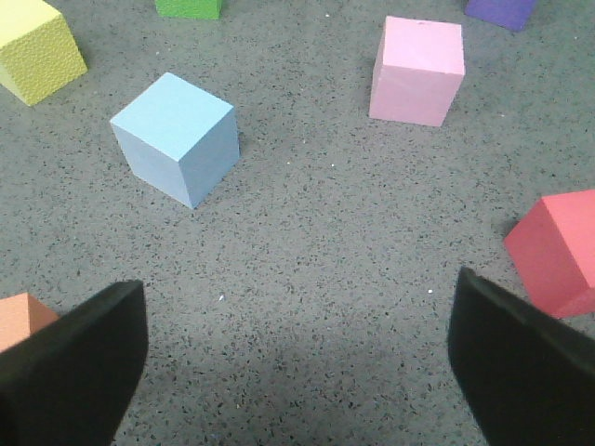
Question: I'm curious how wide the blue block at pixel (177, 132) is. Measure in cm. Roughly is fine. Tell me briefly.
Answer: 8 centimeters, roughly.

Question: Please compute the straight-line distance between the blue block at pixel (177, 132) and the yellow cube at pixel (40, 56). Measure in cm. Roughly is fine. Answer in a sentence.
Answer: It comes to 16 centimeters.

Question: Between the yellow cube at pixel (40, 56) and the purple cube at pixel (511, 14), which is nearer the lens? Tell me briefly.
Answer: Closer: the yellow cube

